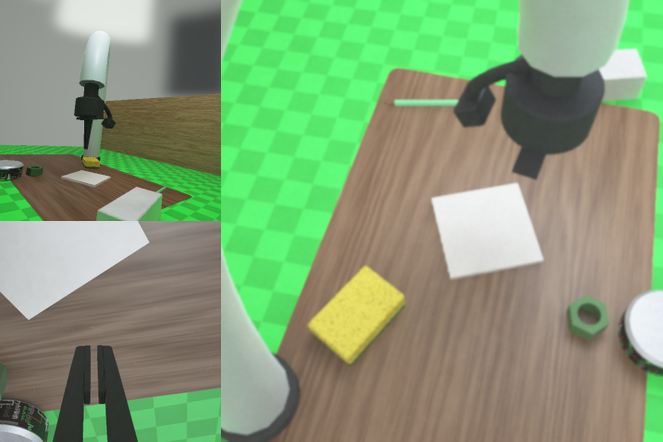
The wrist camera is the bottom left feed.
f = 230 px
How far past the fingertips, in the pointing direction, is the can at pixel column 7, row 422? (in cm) 5.7 cm
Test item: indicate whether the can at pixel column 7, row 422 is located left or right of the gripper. Left
